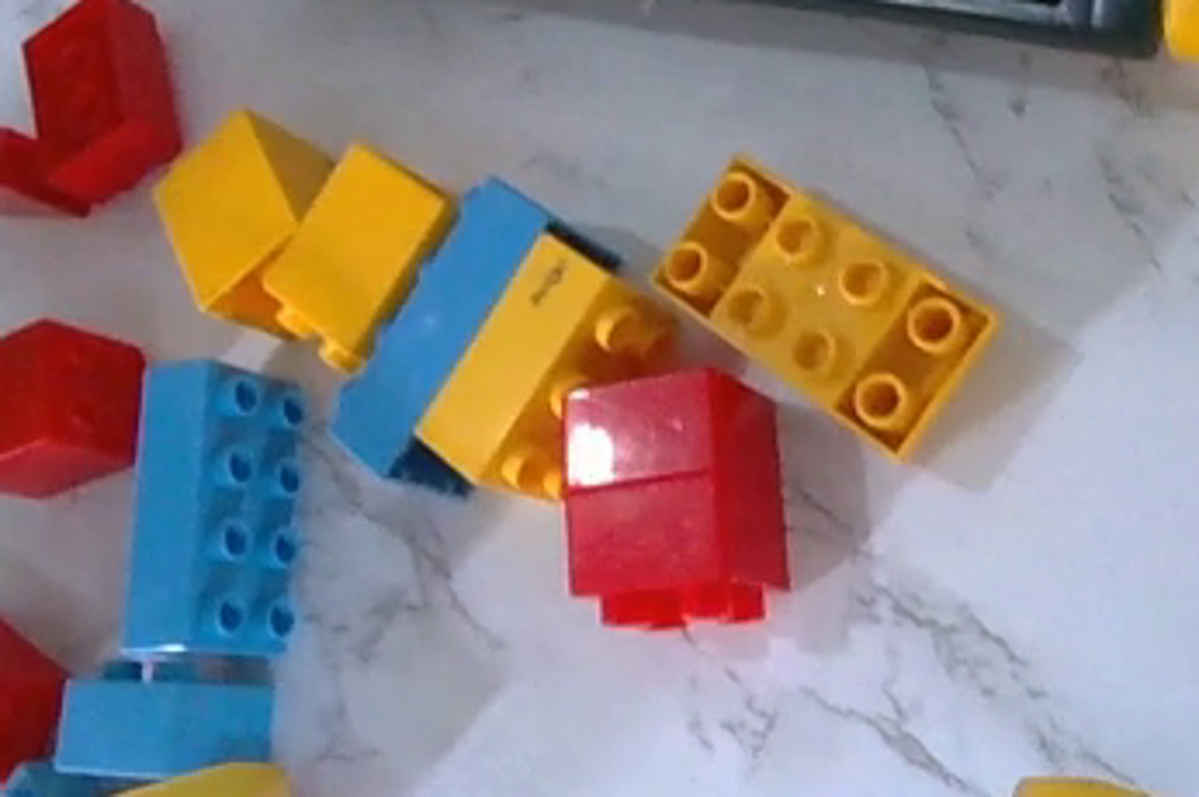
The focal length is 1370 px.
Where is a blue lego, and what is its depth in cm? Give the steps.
Position in the image: (147, 719)
Edge pixels: (60, 719), (272, 719)
Size in the image = 272 - 60 = 212 px
Physical size ≈ 4.4 cm
Depth = focal length · physical size / size in the image = 1370 · 4.4 / 212 = 28.4 cm
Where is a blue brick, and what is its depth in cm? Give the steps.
Position in the image: (216, 441)
Edge pixels: (206, 653), (220, 366)
Size in the image = √((220 - 206)² + (653 - 366)²) = 287 px
Physical size ≈ 6.2 cm
Depth = focal length · physical size / size in the image = 1370 · 6.2 / 287 = 29.6 cm
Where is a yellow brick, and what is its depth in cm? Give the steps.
Position in the image: (570, 323)
Edge pixels: (479, 481), (611, 278)
Size in the image = √((611 - 479)² + (481 - 278)²) = 242 px
Physical size ≈ 4.7 cm
Depth = focal length · physical size / size in the image = 1370 · 4.7 / 242 = 26.6 cm
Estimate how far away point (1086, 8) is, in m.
0.229
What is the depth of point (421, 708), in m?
0.291
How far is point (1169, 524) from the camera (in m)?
0.234
